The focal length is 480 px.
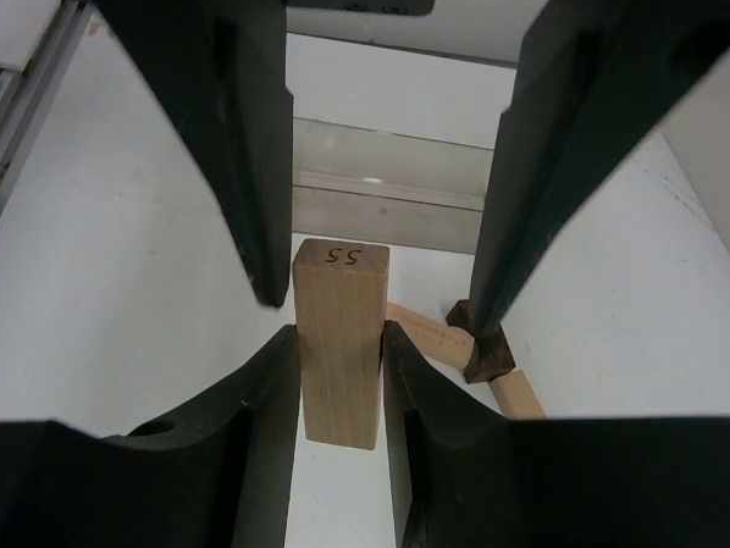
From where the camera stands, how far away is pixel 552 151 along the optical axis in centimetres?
8.4

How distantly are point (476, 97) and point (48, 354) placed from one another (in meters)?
0.51

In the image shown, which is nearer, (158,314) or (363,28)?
(158,314)

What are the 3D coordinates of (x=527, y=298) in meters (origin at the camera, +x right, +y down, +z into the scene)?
(0.145, 0.022, 0.430)

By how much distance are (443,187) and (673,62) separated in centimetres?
41.9

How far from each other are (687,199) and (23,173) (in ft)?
2.22

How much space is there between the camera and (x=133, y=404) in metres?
0.31

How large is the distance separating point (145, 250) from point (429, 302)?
0.759 ft

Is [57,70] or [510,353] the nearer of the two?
[510,353]

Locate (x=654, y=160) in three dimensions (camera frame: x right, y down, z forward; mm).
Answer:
(353, -138, 585)

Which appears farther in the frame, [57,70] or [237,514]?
[57,70]

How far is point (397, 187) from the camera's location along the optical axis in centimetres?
47.1

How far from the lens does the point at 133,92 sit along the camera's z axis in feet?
1.53

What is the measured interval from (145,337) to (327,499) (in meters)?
0.17

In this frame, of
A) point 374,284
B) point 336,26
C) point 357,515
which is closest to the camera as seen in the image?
point 374,284

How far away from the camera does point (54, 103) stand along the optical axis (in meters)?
0.44

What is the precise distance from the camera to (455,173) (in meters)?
0.49

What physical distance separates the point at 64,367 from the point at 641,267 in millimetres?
508

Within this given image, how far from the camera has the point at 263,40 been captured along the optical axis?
9.4 cm

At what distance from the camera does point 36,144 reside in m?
0.41

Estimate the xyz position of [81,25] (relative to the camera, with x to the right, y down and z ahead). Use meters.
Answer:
(-0.307, -0.269, 0.512)

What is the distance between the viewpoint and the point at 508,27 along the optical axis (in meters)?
0.69

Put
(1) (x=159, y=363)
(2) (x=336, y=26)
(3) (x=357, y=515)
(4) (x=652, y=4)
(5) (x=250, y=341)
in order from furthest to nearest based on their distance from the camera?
(2) (x=336, y=26) → (5) (x=250, y=341) → (1) (x=159, y=363) → (3) (x=357, y=515) → (4) (x=652, y=4)
